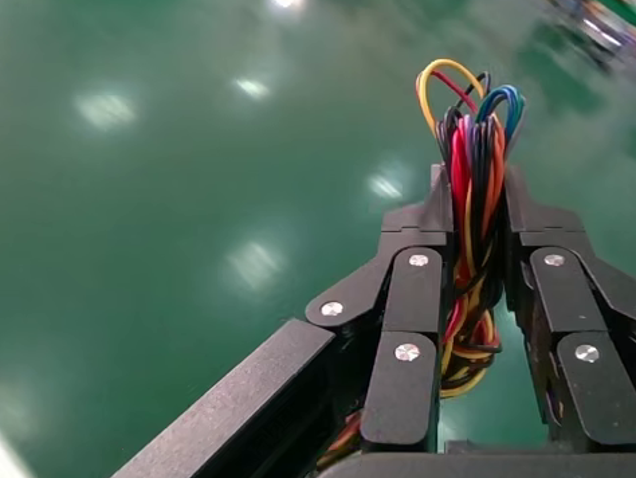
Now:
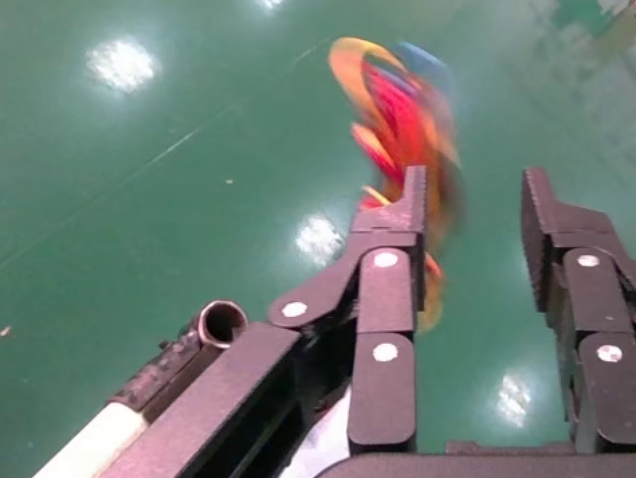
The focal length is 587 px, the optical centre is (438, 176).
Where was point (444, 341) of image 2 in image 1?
out of view
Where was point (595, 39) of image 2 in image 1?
out of view
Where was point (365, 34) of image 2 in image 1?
hidden
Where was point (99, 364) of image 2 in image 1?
out of view
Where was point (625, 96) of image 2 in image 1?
out of view
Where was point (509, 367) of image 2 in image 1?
out of view
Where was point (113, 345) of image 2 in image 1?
out of view
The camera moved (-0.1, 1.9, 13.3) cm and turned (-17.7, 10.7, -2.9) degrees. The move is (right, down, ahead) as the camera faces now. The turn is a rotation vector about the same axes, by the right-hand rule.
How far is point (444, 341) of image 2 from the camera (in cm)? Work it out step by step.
Same point in image 1: out of view, so can't triangulate
Estimated depth ≈ 167.7 cm
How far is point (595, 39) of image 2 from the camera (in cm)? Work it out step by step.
Same point in image 1: out of view, so can't triangulate
Estimated depth ≈ 373.6 cm
